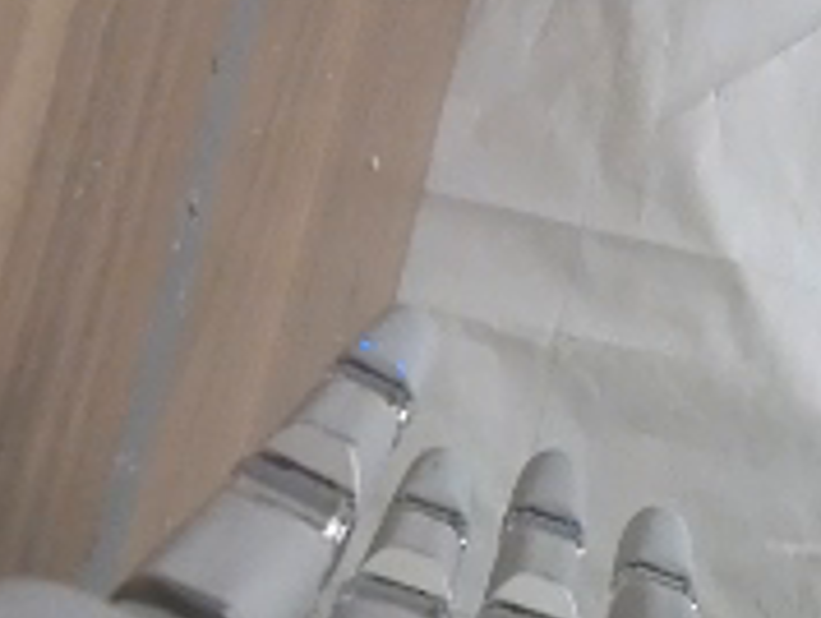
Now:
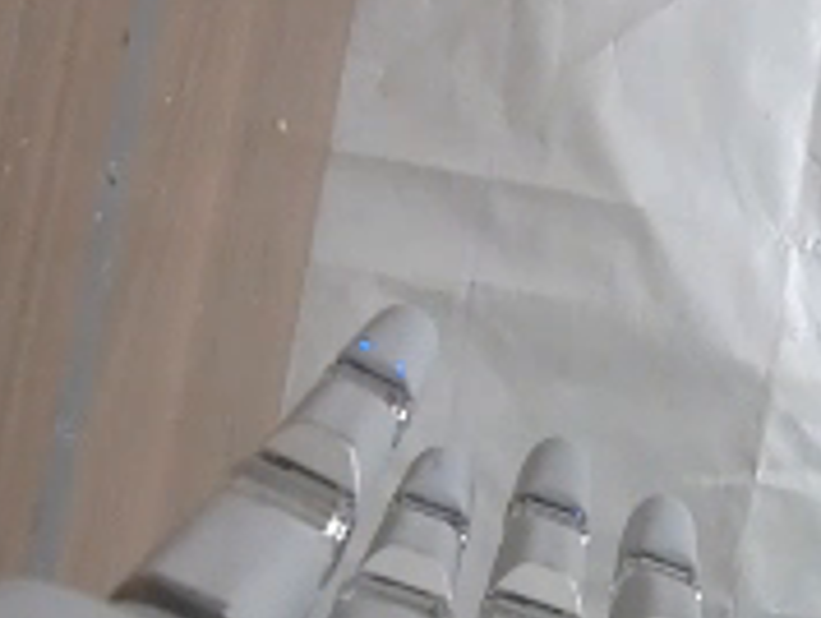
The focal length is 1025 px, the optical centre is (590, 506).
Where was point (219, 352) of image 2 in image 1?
[296, 388]
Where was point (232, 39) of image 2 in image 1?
[328, 74]
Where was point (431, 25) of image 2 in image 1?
[532, 71]
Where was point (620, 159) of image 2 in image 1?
[716, 211]
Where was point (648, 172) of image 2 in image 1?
[744, 226]
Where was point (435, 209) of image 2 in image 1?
[525, 255]
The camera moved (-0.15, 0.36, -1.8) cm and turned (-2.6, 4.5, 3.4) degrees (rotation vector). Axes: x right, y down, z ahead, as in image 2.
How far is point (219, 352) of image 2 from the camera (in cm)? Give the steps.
Match in image 1: (296, 388)
Lens distortion: small, but non-square pixels can throw off triangulation
Depth ≈ 39.6 cm
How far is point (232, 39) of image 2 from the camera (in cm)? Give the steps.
Match in image 1: (328, 74)
Lens distortion: small, but non-square pixels can throw off triangulation
Depth ≈ 34.9 cm
